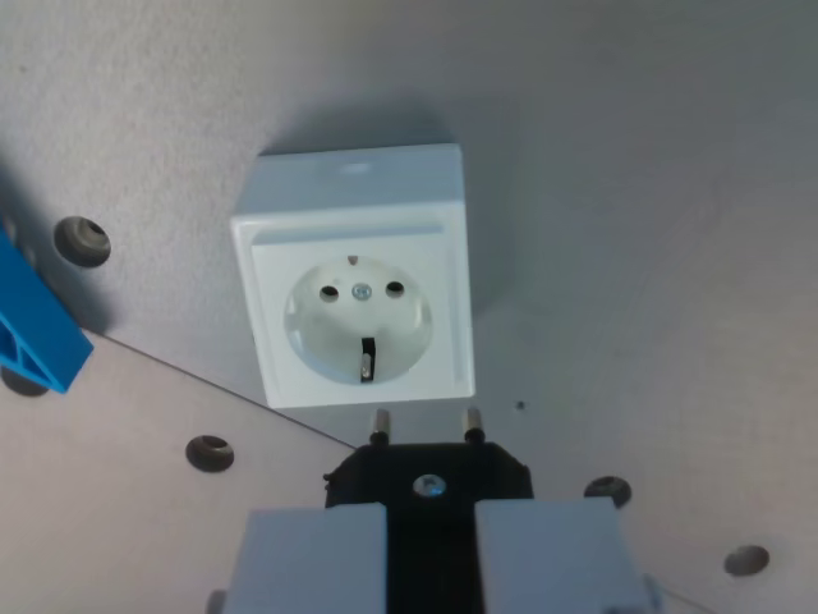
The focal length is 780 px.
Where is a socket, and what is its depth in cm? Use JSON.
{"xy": [350, 237], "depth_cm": 19.6}
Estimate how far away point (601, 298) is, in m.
0.257
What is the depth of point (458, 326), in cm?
21.0
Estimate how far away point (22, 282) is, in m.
0.239
